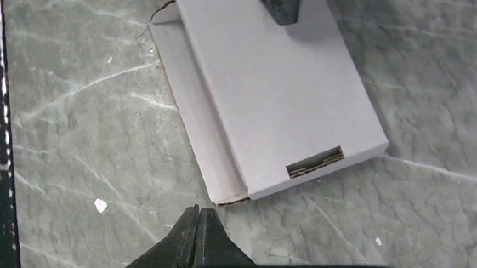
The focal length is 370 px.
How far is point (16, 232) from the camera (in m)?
0.278
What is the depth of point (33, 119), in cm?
27.8
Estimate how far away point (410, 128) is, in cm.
21.1
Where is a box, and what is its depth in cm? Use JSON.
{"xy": [282, 126], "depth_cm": 19.9}
